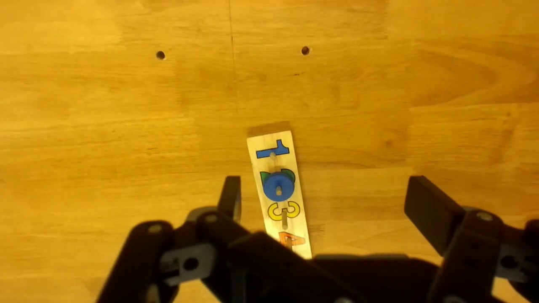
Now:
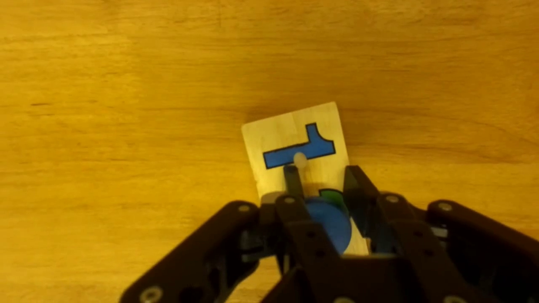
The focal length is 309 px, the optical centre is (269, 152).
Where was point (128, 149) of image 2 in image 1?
[195, 167]
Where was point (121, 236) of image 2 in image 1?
[193, 207]
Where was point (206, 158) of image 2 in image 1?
[233, 170]
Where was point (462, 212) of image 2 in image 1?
on the gripper
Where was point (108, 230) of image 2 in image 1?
[186, 204]
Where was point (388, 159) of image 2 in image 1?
[318, 168]
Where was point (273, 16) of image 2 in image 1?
[262, 107]
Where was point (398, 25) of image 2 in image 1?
[320, 110]
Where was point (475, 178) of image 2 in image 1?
[358, 175]
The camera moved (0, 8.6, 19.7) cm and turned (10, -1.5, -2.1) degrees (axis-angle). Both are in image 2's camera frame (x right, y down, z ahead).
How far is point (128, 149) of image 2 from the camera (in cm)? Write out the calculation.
In image 1: (195, 167)
Lens distortion: small
Corrected for the turn = (195, 167) rotated by (-10, 1.5, 2.1) degrees = (200, 219)
Disparity in x = 200 − 128 = 72 px
Pixels from centre = 200 − 269 = -69 px
Depth = (focal length × move right − pixels from centre × move ahead) / disparity = (309 × 0 − (-69) × 19.7) / 72 = (0 − (-1359.3)) / 72 = 1359.3 / 72 = 18.9 cm
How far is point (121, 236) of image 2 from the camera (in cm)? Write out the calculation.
In image 1: (193, 207)
Lens distortion: small
Corrected for the turn = (193, 207) rotated by (-10, 1.5, 2.1) degrees = (195, 262)
Disparity in x = 195 − 121 = 74 px
Pixels from centre = 195 − 269 = -74 px
Depth = (focal length × move right − pixels from centre × move ahead) / disparity = (309 × 0 − (-74) × 19.7) / 74 = (0 − (-1457.8)) / 74 = 1457.8 / 74 = 19.7 cm
